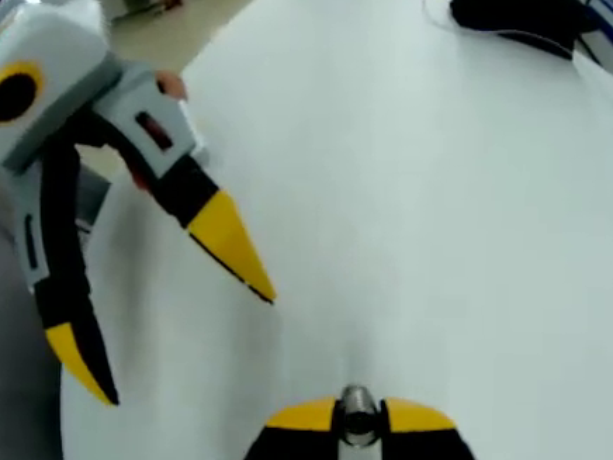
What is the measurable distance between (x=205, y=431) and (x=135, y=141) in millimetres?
162

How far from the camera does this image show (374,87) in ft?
0.794

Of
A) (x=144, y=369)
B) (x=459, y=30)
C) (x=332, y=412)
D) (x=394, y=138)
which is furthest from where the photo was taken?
(x=459, y=30)

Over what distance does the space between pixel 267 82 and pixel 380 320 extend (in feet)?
0.752

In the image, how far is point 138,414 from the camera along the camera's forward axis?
0.493 feet

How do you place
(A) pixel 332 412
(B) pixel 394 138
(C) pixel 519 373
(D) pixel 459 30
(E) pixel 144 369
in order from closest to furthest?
(A) pixel 332 412 < (C) pixel 519 373 < (E) pixel 144 369 < (B) pixel 394 138 < (D) pixel 459 30

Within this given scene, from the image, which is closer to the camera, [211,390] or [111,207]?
[211,390]

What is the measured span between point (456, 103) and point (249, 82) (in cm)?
19.4

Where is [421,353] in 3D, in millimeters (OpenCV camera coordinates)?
(65, 72, 152)

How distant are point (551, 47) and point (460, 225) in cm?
41.1

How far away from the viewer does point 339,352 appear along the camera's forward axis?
158 millimetres

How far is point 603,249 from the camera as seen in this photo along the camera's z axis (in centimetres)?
16.1

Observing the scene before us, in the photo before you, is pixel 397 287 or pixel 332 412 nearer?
pixel 332 412

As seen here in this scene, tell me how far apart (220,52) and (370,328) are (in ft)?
1.071

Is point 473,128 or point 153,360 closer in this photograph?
point 153,360

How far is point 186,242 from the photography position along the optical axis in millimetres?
195

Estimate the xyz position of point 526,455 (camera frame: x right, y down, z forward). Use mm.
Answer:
(139, 150, 111)

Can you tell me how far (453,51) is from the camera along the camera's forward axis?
27.0 cm

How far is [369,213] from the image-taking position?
0.627 ft

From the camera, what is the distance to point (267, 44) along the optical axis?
0.943 ft

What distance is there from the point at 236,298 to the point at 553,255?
23.0 centimetres

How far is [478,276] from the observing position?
0.167 meters

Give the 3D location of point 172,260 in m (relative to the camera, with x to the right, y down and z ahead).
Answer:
(-0.094, 0.019, 0.191)
